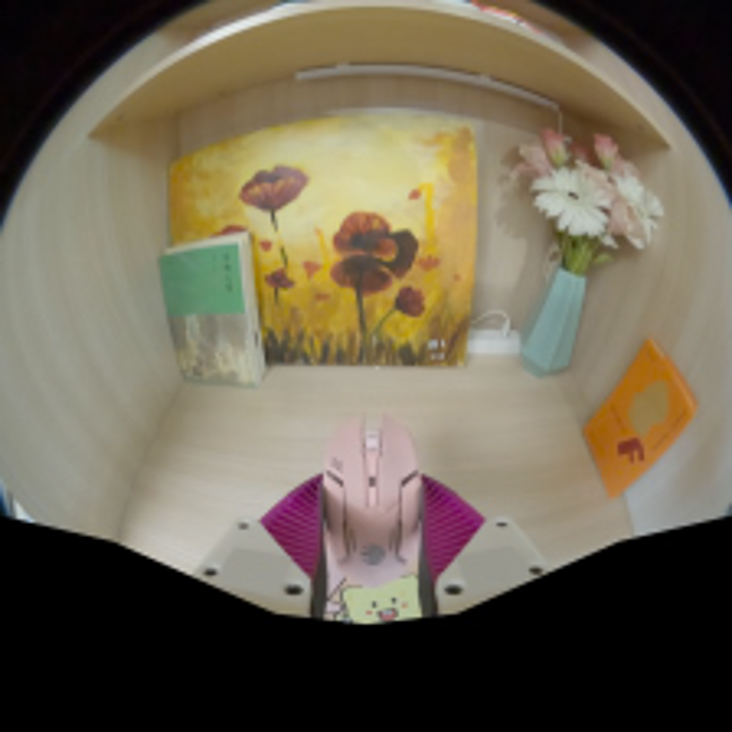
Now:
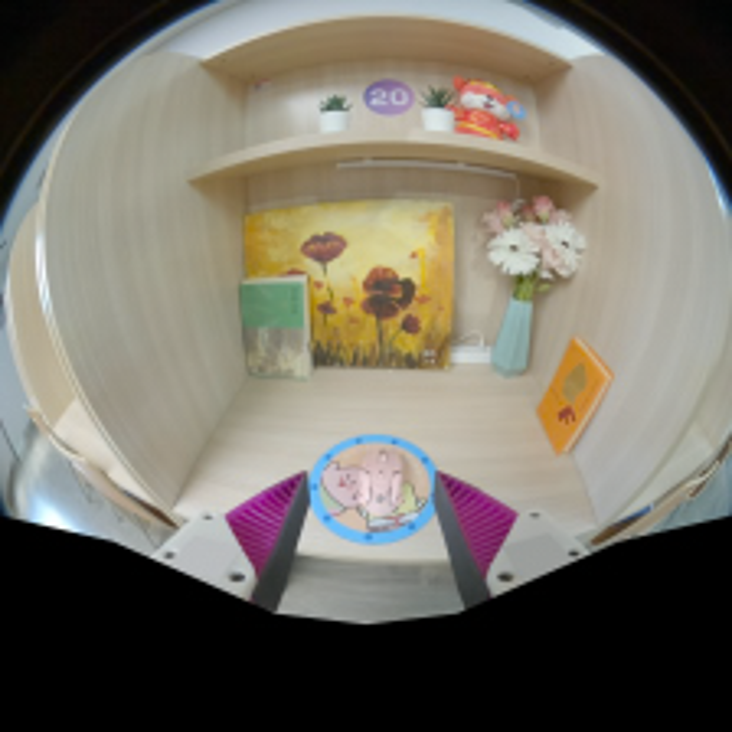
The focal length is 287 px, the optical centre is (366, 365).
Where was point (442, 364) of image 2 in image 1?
[454, 359]
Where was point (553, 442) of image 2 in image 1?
[607, 481]
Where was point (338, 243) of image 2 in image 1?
[294, 180]
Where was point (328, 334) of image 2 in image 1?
[283, 319]
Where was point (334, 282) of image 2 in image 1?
[289, 239]
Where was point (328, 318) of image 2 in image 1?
[281, 295]
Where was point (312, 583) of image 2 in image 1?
hidden
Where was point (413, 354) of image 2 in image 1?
[412, 346]
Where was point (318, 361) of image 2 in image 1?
[272, 357]
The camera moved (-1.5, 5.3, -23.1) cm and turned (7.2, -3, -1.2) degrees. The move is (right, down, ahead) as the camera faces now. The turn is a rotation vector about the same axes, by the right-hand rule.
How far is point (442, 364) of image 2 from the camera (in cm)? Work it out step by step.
In image 1: (454, 359)
Lens distortion: small
Corrected for the turn = (454, 359) rotated by (-7.2, 3, 1.2) degrees = (471, 397)
Shift in y = 397 - 364 = 33 px
Pixels from centre = 397 - 365 = 32 px
Depth = (focal length · move down - pixels from centre · move ahead) / shift = (287 · 5.3 - 32 · (-23.1)) / 33 = (1521.1 - (-739.2)) / 33 = 2260.3 / 33 = 68.5 cm
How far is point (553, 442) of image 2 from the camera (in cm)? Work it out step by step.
In image 1: (607, 481)
Lens distortion: too large to triangulate
Depth by eye ≈ 45.7 cm
